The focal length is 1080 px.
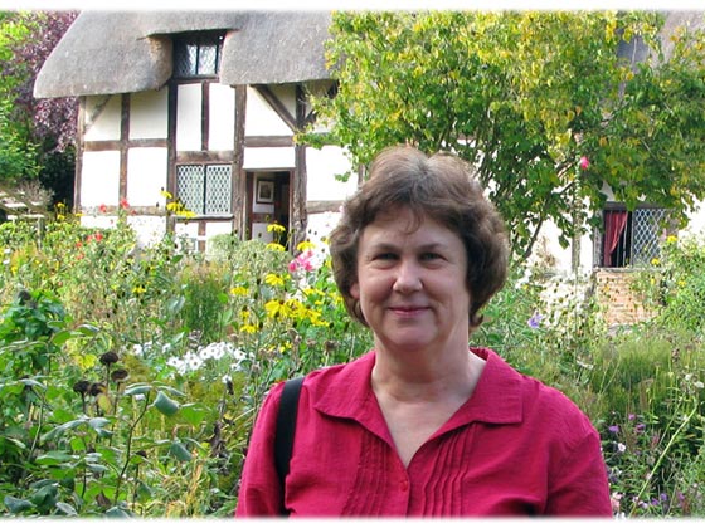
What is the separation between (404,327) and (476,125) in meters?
7.16

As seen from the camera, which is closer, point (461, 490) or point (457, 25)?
point (461, 490)

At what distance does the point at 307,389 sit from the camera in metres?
2.13

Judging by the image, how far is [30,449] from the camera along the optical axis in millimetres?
2807

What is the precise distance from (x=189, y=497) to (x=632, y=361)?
9.05ft

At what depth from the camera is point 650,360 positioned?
5348 mm

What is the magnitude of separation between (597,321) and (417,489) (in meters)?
4.98

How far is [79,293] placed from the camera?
6.20 metres

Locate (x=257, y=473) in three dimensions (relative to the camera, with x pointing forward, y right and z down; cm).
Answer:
(204, -18, 39)

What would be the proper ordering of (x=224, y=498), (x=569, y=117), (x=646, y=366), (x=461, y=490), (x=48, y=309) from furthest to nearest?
(x=569, y=117) > (x=646, y=366) > (x=224, y=498) > (x=48, y=309) > (x=461, y=490)

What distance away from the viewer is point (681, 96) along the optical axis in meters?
9.13

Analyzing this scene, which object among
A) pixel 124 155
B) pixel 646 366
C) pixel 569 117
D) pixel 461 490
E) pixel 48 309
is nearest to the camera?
pixel 461 490

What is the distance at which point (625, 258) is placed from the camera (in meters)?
14.1

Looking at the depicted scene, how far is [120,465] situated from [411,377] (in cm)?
108

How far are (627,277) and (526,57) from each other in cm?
379

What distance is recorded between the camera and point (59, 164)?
21.0 meters

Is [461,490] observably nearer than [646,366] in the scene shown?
Yes

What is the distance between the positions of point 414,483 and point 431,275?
39 cm

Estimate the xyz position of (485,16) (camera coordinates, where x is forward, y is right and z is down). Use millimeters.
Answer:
(8463, 1040, -1937)

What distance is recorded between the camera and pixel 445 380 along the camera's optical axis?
82.9 inches

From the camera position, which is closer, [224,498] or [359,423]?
[359,423]

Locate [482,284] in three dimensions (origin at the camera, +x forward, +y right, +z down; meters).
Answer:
(2.19, 0.26, 0.04)

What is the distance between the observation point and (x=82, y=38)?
56.4 ft
